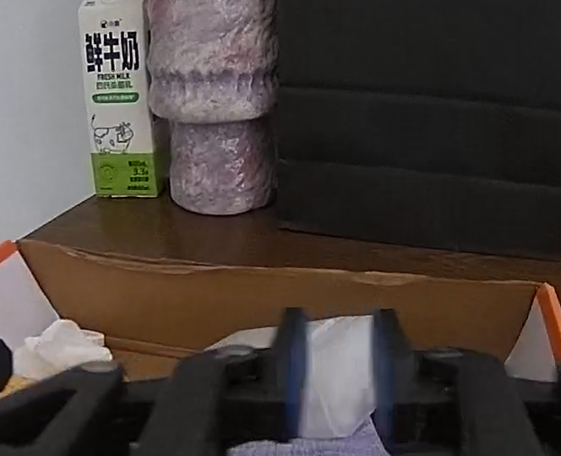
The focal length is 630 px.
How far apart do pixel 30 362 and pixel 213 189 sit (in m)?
0.333

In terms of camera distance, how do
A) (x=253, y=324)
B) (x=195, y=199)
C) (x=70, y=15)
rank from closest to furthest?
(x=253, y=324)
(x=195, y=199)
(x=70, y=15)

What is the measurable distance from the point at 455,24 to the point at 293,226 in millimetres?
228

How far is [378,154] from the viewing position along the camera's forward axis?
51.5cm

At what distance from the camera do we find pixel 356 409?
26.5cm

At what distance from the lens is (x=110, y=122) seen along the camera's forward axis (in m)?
0.623

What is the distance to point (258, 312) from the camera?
13.98 inches

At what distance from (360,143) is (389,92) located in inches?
1.97

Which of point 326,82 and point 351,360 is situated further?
point 326,82

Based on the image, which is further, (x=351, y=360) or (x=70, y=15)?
(x=70, y=15)

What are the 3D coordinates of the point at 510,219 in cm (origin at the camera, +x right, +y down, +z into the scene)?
(18.6, -0.5, 48.7)

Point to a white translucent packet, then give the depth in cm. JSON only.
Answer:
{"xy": [335, 376], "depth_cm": 26.7}

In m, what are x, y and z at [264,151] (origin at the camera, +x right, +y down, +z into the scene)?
(-0.016, -0.073, 0.603)

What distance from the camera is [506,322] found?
321 millimetres

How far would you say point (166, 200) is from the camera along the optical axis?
647 mm

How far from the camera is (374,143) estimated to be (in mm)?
514

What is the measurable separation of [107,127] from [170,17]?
0.497ft

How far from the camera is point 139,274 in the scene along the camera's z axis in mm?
368
